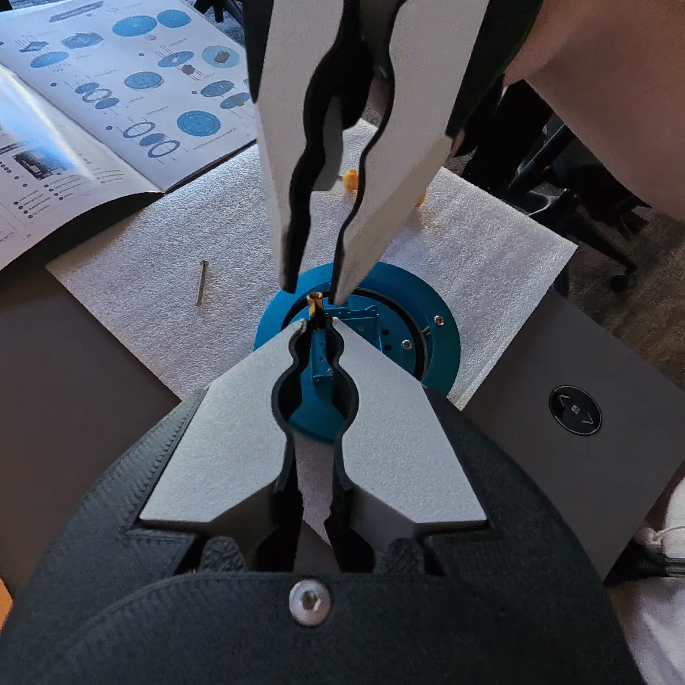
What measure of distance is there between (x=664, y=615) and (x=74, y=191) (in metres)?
0.452

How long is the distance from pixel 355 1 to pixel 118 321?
0.211 m

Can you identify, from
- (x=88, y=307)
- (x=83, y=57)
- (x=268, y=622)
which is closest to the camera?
(x=268, y=622)

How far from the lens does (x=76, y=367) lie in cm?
21.1

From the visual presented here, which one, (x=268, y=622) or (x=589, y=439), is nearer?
(x=268, y=622)

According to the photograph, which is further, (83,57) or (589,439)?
(83,57)

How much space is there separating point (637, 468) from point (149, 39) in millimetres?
586

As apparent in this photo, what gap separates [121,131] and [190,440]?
357mm

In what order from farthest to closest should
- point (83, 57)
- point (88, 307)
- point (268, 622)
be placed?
point (83, 57)
point (88, 307)
point (268, 622)

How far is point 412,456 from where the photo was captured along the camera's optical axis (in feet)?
0.252

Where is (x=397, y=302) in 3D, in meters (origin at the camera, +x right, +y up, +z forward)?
(0.034, 0.024, 0.229)

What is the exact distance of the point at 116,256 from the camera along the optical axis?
25.1cm

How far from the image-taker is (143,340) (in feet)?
0.736

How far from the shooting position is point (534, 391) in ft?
0.818

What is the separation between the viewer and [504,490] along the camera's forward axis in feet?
0.232

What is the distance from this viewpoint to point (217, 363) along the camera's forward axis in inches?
8.80

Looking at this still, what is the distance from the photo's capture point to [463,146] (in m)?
0.145

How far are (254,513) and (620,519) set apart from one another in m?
0.243

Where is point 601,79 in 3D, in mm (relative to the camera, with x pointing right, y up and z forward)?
(139, 142, 208)

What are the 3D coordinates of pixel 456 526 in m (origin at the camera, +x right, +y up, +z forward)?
(0.020, -0.033, 0.064)

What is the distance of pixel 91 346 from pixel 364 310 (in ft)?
0.576

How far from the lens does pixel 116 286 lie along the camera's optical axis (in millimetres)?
240

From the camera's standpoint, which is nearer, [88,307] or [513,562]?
[513,562]
